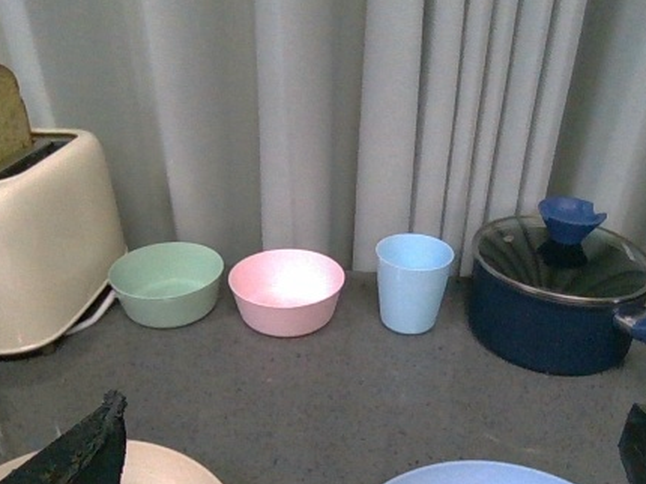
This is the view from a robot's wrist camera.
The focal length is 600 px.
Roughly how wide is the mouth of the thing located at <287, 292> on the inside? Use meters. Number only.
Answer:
0.105
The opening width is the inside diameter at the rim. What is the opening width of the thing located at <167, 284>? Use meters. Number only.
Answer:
0.114
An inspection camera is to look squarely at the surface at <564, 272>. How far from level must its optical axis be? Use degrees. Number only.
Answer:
89
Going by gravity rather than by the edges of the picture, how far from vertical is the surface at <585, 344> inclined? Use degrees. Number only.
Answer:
5
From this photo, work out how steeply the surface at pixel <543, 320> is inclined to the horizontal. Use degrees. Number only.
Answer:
85
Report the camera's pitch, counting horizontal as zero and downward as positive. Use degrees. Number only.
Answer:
27
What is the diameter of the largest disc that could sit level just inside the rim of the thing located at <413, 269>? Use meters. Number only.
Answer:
0.072
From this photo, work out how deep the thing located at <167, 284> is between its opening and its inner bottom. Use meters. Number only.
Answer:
0.037
